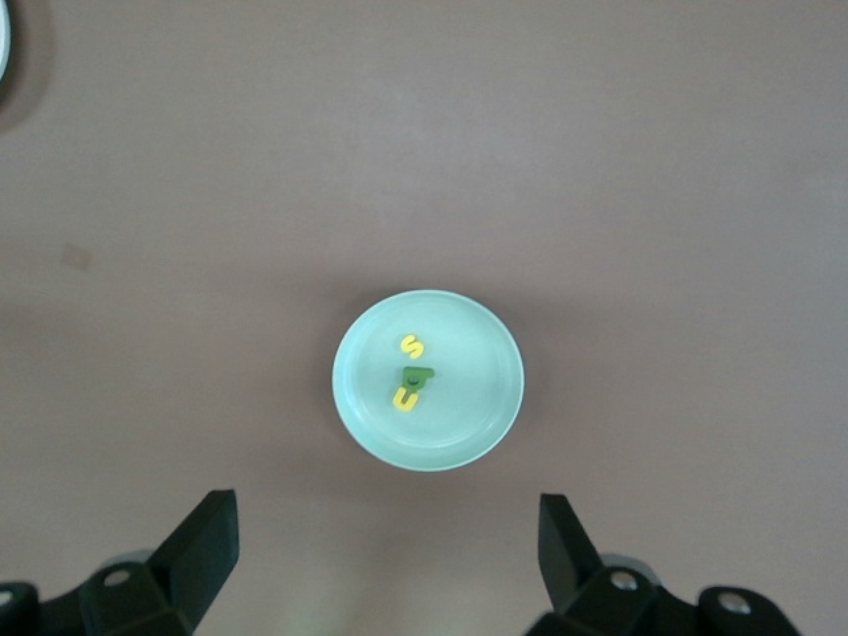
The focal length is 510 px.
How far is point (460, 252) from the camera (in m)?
0.527
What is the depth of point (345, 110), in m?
0.498
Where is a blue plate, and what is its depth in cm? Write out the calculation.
Location: (428, 370)
Endpoints: (333, 380), (524, 380)
Size in pixels = 524 − 333 = 191 px
Real size ≈ 19.8 cm
Depth = focal length × real size ÷ size in pixels = 510 × 19.8 ÷ 191 = 52.9 cm
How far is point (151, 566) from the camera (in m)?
0.114
